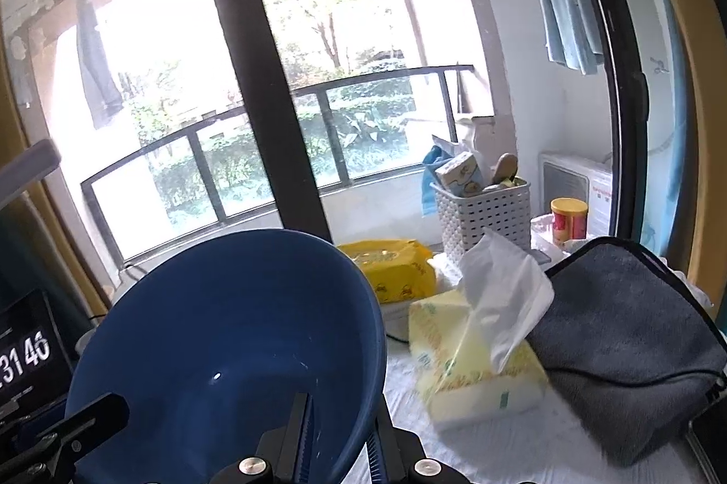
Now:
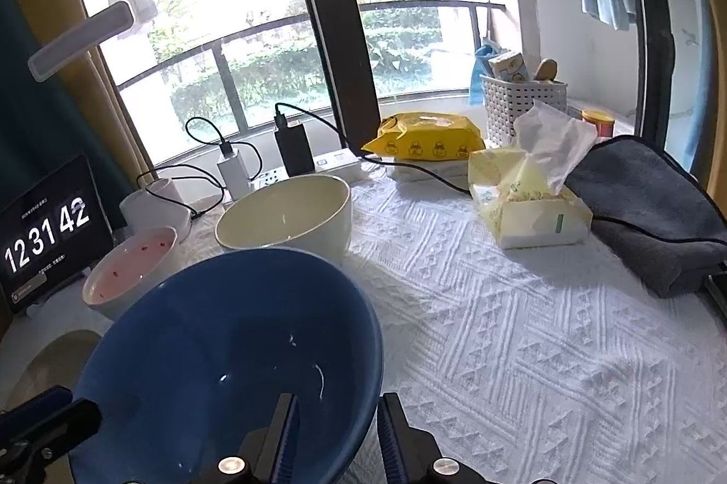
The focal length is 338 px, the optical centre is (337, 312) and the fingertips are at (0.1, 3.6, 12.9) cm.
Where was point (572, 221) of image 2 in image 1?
[523, 391]
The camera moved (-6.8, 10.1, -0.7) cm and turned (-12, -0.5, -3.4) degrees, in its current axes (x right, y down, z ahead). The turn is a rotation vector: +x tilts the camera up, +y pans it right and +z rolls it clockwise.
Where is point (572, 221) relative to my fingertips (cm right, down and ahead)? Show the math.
Same point in image 1: (523, 391)
Lens distortion: too large to triangulate
Depth ≈ 23.2 cm
Right of the camera ≈ 20.3 cm
Down from the camera ≈ -7.9 cm
Offset = (right, down, depth) - fingertips = (20.3, -7.9, 23.2) - (0.1, 3.6, 12.9) = (20.2, -11.5, 10.3) cm
Would the fingertips close on that exact spot? no
